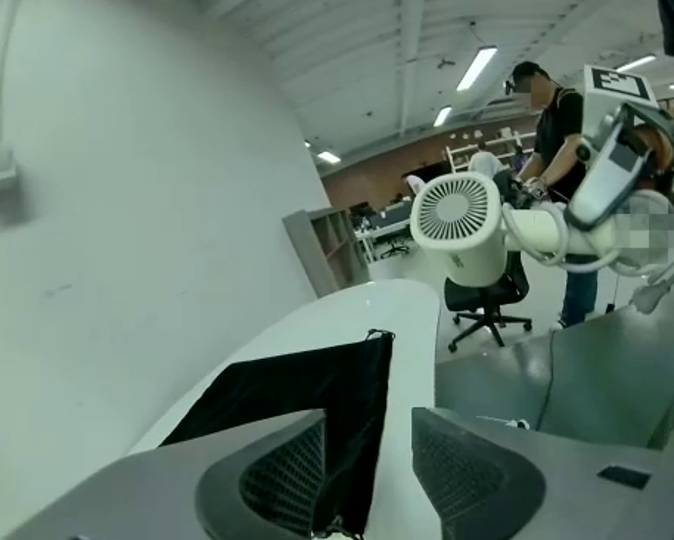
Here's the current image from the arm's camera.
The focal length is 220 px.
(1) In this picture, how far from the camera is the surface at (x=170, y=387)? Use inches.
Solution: 16.1
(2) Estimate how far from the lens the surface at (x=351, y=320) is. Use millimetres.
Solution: 424
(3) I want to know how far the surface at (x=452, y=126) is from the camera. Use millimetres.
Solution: 4121
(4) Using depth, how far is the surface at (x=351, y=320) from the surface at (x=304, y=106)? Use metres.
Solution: 3.401
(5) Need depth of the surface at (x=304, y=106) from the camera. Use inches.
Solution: 111.0
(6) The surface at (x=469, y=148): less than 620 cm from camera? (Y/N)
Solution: Y.
